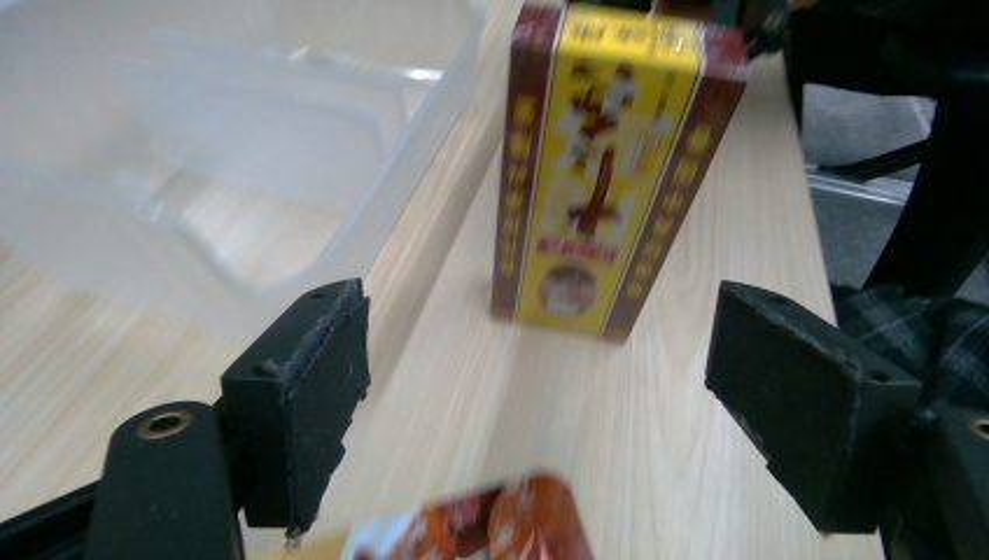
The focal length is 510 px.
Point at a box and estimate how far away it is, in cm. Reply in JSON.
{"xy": [626, 78], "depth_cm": 12.8}
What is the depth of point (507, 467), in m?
0.179
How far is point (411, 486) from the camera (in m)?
0.173
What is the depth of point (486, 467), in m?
0.178
